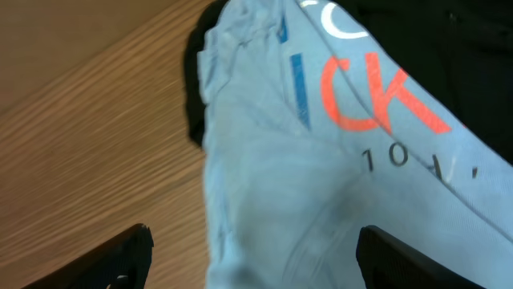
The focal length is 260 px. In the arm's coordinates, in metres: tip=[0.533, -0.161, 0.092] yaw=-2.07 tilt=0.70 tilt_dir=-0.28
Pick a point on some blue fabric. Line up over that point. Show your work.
Blue fabric: at (335, 160)
Going straight down, the gripper lands at: (276, 227)
Offset right in the image ≈ 0.038 m
Offset up in the image ≈ 0.040 m
Image right, in the arm's axes = (cos(yaw), sin(yaw)) = (cos(-2.07), sin(-2.07)) = (-0.479, -0.878)
Image up, in the arm's axes = (-sin(yaw), cos(yaw)) = (0.878, -0.479)
Move = offset right * image right + offset up * image up = 0.038 * (-0.479, -0.878) + 0.040 * (0.878, -0.479) = (0.017, -0.053) m
Goal = tip + move = (0.533, -0.161) + (0.017, -0.053) = (0.550, -0.214) m
Distance to move = sqrt(0.017^2 + (-0.053)^2) = 0.056 m
Lined up before moving (within 0.02 m)? 0.056 >= 0.02, so no
